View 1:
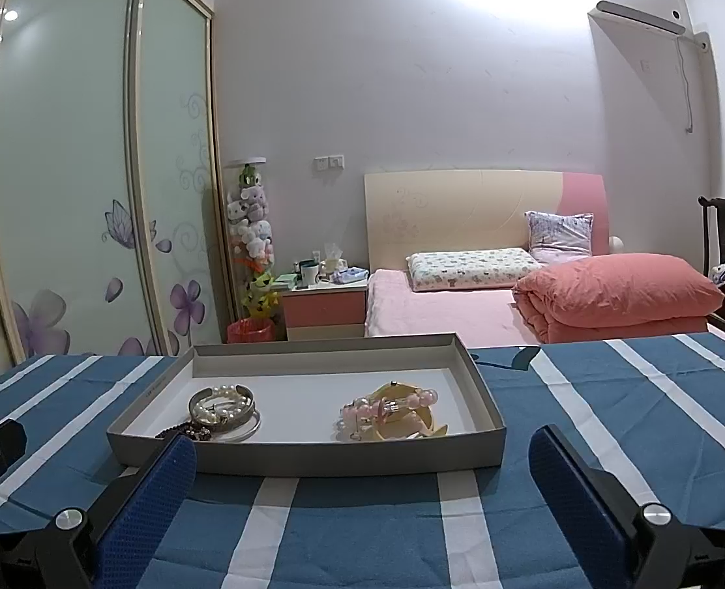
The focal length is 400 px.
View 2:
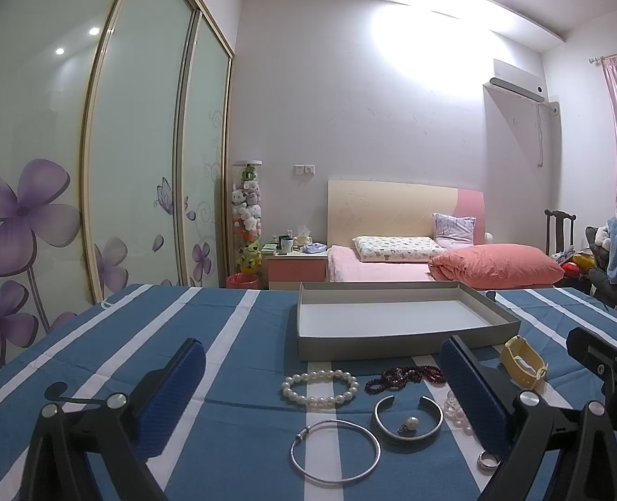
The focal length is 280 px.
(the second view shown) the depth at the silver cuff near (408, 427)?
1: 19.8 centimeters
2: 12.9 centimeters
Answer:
1
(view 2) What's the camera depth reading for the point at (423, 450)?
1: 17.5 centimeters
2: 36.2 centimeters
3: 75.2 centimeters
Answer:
1
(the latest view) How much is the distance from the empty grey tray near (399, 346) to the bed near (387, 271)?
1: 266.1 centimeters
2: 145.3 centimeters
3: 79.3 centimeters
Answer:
2
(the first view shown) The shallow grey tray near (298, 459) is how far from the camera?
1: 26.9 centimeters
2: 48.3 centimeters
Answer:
1
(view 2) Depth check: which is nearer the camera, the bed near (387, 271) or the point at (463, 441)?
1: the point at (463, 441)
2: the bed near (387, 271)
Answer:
1
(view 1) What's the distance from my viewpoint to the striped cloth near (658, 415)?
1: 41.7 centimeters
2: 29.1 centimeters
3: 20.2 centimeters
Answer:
2
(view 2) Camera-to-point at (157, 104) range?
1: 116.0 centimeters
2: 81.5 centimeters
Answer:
1
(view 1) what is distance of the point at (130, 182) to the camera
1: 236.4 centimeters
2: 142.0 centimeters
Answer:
2
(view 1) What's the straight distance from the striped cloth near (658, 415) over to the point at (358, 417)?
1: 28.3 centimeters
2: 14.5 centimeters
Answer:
1
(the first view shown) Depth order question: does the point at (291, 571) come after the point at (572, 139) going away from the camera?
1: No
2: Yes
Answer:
1
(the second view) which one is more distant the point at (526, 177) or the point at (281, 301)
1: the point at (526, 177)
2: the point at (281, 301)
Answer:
1
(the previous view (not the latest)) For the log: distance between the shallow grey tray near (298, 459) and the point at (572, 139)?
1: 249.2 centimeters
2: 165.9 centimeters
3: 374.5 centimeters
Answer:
1
